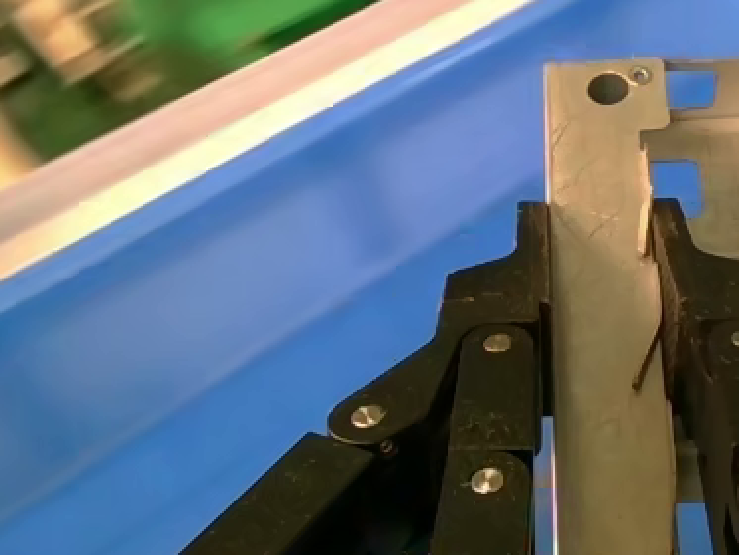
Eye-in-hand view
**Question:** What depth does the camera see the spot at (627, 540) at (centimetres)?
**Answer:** 12.9 cm

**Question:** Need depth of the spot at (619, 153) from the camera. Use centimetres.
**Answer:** 15.7 cm

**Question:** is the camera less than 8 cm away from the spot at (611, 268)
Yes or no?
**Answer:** no

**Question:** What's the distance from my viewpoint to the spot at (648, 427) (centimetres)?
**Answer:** 13.5 cm

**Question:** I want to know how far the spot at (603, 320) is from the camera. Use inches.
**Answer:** 5.7 in

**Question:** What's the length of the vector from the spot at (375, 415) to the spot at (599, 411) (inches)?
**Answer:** 1.8 in

